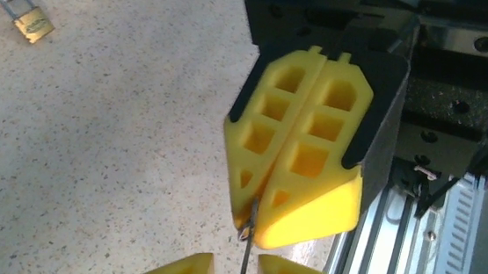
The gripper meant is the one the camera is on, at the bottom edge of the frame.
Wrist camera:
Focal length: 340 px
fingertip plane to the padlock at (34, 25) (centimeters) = 29
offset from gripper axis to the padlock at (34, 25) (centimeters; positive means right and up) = [-20, 3]
